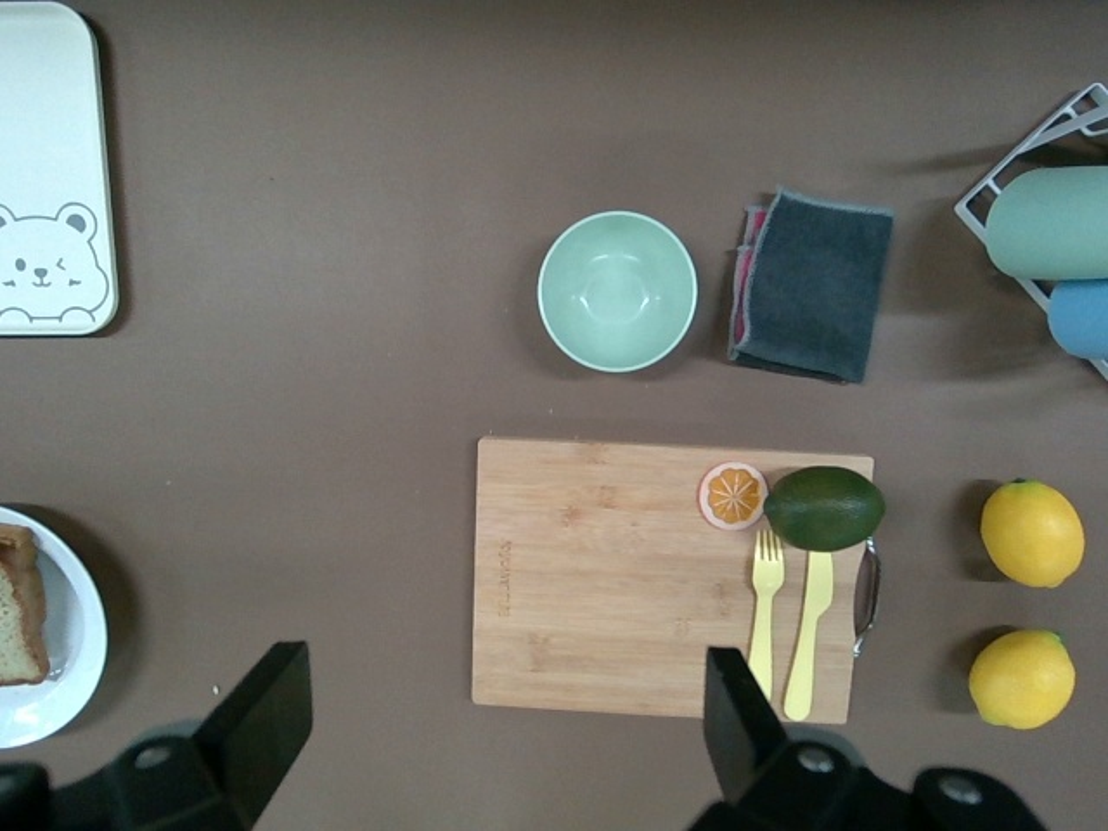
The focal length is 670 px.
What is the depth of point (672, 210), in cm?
55.2
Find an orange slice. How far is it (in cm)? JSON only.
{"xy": [733, 494], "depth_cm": 55.6}
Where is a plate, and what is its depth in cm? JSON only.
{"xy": [37, 710], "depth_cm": 60.1}
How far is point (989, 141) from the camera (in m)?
0.535
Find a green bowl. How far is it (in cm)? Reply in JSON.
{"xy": [617, 276], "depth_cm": 54.5}
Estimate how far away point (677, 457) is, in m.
0.559
